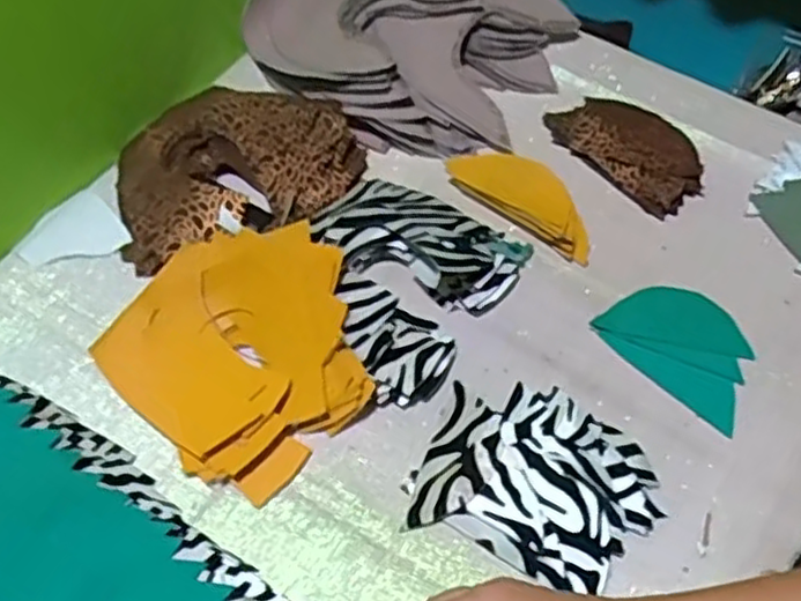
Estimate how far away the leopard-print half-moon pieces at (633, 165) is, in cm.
68.9
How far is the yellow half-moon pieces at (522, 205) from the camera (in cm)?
65.7
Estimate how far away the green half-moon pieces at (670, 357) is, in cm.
60.3
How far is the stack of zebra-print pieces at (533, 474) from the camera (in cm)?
53.9
